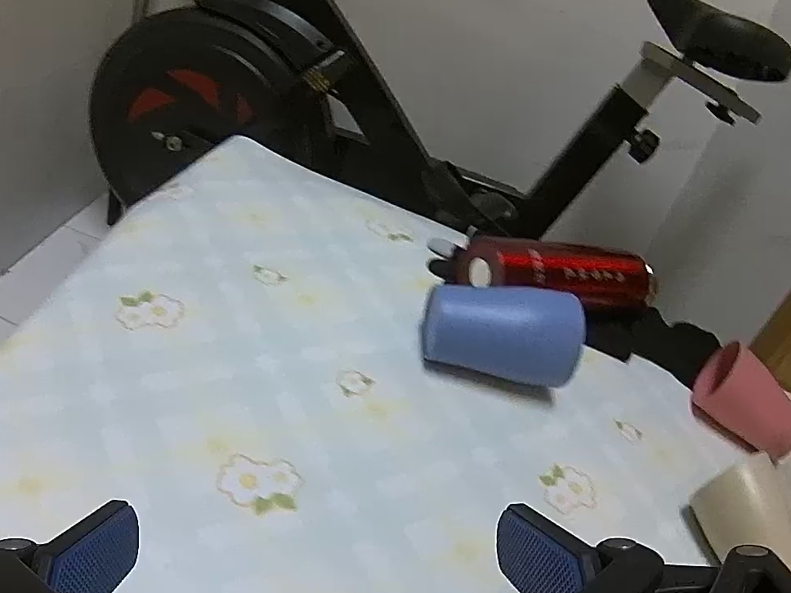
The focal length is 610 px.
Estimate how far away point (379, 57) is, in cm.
105.6
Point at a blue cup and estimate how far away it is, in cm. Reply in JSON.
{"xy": [515, 334], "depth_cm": 39.0}
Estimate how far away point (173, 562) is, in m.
0.279
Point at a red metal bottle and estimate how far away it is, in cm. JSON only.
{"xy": [605, 279], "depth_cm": 47.6}
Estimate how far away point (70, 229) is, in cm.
120.2
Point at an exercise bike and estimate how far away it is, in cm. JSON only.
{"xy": [256, 61], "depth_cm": 84.1}
